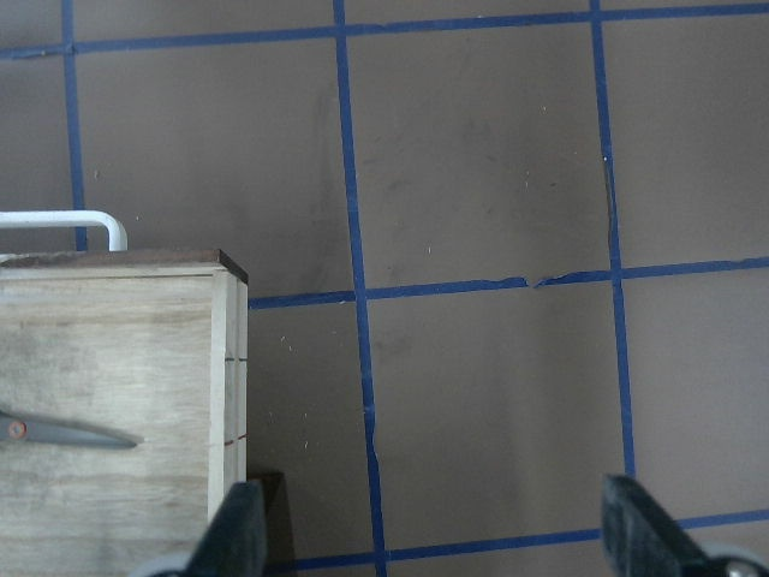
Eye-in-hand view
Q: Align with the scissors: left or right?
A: left
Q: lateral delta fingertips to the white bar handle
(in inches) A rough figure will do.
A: Approximately 10 inches to the left.
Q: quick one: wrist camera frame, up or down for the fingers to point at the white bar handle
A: Up, in the camera frame.
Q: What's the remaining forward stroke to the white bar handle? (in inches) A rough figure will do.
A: 9 inches ahead.
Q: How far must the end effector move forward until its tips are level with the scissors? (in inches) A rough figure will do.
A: 8 inches.
